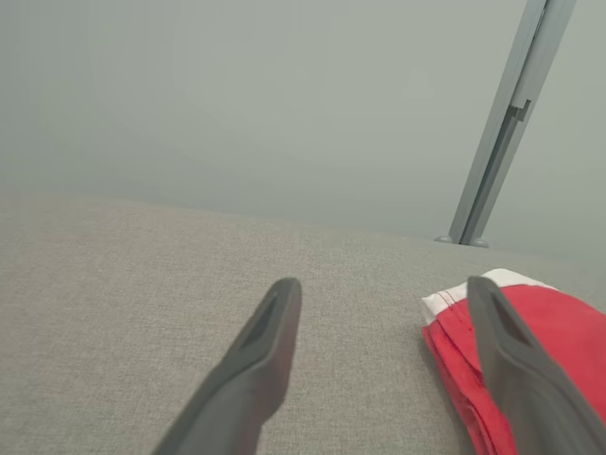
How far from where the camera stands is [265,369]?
7.8 cm

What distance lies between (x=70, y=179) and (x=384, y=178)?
46.7cm

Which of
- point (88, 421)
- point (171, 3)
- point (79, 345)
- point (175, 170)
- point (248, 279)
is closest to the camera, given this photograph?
point (88, 421)

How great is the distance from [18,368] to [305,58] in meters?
0.496

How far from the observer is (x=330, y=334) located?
0.282 meters

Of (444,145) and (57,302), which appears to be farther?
(444,145)

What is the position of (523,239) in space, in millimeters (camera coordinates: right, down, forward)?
(413, 24, 740)

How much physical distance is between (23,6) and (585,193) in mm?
876

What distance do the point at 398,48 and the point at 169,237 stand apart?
0.415 m

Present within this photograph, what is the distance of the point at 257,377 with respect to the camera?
3.02 inches

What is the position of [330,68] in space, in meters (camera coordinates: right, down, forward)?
(0.039, -0.226, 0.609)

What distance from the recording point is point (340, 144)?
66.0cm

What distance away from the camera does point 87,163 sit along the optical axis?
679 millimetres

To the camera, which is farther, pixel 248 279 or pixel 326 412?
pixel 248 279

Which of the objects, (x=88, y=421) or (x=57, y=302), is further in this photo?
(x=57, y=302)

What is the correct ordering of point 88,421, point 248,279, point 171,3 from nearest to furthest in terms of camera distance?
point 88,421
point 248,279
point 171,3

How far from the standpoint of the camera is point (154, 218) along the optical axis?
1.362 feet

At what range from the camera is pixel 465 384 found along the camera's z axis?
0.214 metres

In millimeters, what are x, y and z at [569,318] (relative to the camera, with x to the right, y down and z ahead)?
(160, 56, 230)

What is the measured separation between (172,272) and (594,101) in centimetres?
67.5

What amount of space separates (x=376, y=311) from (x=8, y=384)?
213mm

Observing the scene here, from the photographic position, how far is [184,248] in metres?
0.368

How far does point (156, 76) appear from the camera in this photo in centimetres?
61.7
